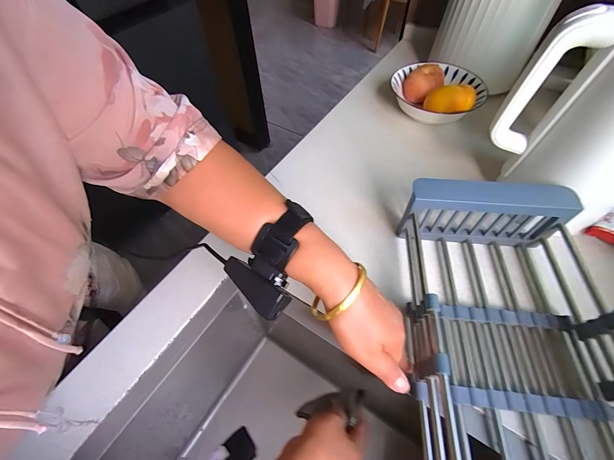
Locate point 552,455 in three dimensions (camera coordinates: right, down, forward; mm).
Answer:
(240, 221, 276)

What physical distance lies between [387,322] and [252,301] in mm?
125

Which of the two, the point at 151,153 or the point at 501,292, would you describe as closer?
the point at 151,153

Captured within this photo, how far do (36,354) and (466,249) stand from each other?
0.480 meters

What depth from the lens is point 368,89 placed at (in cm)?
63.6

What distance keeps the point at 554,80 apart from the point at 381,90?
0.364m

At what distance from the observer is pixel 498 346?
33.3cm

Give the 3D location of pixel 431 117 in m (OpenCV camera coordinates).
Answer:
(0.231, -0.210, 0.524)

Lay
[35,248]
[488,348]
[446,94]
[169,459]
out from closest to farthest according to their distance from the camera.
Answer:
1. [35,248]
2. [488,348]
3. [169,459]
4. [446,94]

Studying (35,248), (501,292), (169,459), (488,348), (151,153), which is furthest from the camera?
(169,459)

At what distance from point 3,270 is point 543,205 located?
1.622ft

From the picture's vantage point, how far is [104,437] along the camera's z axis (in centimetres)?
29.5

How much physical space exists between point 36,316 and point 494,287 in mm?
473

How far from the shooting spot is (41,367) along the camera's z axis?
0.217 meters

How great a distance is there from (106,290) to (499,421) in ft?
1.861

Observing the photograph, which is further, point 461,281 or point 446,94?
point 446,94

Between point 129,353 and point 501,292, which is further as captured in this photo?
point 501,292

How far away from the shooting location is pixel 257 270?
26.7 cm

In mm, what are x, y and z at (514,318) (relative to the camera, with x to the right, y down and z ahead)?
(246, 105, 334)

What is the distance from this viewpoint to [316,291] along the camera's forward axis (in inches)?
9.56

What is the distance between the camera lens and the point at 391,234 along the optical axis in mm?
424

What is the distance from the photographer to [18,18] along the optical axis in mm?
155

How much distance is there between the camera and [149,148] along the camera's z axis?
0.752 ft
